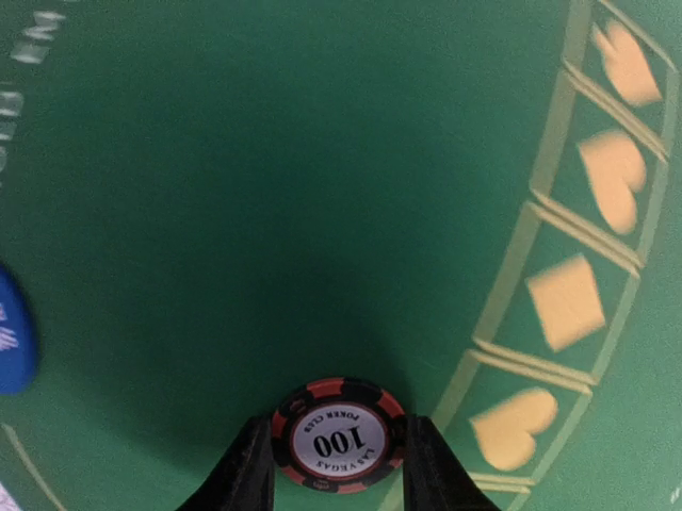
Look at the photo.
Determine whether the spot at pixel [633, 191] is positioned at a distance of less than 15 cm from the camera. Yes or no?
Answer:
Yes.
